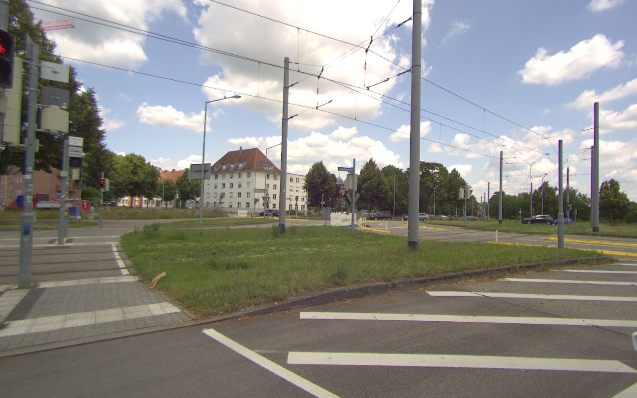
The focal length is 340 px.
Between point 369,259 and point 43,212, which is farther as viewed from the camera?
point 43,212

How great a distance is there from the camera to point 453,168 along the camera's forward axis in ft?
250

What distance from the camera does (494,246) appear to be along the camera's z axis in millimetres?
10518

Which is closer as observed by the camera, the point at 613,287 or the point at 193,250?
the point at 613,287

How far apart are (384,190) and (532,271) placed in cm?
6388

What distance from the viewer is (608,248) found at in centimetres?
1217

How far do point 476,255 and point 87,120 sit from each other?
80.8 feet

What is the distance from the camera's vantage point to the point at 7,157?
21484 mm

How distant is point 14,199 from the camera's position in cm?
569

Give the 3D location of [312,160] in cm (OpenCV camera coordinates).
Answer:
(-130, -825, 7581)

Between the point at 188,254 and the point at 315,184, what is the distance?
6514 centimetres

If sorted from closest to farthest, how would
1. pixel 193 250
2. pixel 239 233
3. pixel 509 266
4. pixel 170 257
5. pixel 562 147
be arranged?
pixel 509 266 < pixel 170 257 < pixel 193 250 < pixel 562 147 < pixel 239 233

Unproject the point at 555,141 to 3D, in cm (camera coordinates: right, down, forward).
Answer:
(777, -182, 1120)

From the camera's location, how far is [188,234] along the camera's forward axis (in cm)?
1487

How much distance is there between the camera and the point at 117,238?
13.3 metres

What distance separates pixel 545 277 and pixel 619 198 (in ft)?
261

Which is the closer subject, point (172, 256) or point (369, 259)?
point (369, 259)

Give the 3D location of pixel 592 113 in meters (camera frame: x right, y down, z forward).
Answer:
(18.87, -5.66, 23.61)

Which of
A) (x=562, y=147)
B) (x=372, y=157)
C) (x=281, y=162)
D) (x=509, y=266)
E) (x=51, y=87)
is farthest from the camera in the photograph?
(x=372, y=157)

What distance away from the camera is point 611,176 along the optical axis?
68572 millimetres

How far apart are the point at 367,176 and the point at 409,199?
5950 cm

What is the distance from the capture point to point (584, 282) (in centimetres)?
679

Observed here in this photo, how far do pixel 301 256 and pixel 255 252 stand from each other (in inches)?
62.3
